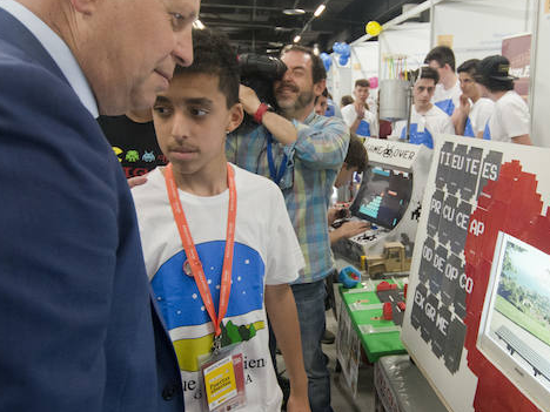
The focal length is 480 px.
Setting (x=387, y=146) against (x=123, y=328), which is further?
(x=387, y=146)

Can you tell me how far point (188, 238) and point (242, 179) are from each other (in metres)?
0.28

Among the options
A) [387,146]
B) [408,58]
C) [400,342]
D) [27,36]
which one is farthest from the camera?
[408,58]

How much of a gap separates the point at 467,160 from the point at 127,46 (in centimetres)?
106

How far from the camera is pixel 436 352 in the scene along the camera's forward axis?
142cm

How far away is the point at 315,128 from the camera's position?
211 cm

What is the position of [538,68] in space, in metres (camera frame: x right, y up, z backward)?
(1.38, 0.72, -2.30)

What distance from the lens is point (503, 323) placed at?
114cm

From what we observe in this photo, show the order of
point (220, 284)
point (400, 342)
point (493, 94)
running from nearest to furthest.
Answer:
point (220, 284), point (400, 342), point (493, 94)

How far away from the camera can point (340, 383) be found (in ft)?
10.4

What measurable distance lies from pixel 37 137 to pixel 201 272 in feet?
2.43

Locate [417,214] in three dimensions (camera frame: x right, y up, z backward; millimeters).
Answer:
(803, -46, -2574)

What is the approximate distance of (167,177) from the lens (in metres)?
1.31

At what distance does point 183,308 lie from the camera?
120 centimetres

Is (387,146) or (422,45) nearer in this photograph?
(387,146)

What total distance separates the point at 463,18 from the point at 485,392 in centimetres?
486

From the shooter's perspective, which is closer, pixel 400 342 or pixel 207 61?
pixel 207 61

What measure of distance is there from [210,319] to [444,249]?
2.48 feet

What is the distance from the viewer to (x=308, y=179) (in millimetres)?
2146

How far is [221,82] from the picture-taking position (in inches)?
54.0

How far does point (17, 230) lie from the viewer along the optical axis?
499 mm

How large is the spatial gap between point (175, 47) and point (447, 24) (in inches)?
202

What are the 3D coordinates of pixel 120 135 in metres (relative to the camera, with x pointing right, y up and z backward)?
(-0.63, 0.30, -2.17)
